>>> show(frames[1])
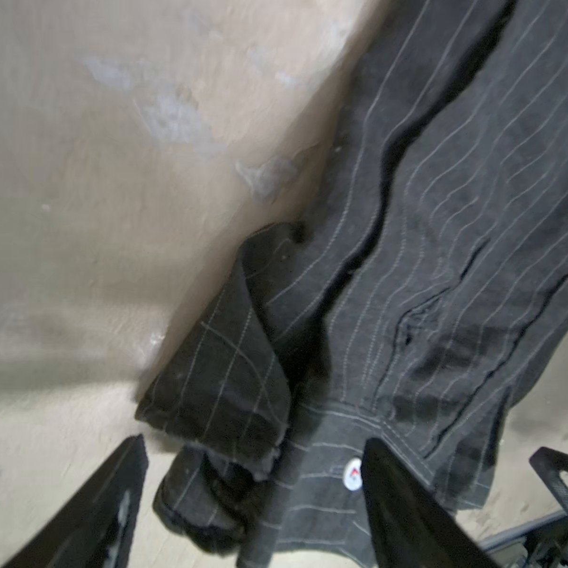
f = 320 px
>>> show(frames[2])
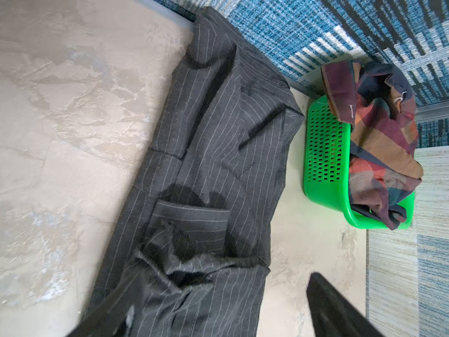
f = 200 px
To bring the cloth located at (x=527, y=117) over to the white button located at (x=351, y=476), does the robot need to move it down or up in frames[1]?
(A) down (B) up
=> (A) down
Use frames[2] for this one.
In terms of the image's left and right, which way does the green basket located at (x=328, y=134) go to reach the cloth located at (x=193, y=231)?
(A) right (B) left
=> (B) left
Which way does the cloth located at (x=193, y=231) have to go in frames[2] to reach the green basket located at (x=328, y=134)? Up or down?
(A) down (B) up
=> (B) up
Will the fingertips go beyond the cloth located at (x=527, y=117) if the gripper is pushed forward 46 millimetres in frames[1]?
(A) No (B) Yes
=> (A) No
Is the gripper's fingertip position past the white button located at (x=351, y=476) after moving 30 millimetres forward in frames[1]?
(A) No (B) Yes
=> (B) Yes
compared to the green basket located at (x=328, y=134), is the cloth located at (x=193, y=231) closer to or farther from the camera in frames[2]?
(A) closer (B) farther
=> (A) closer
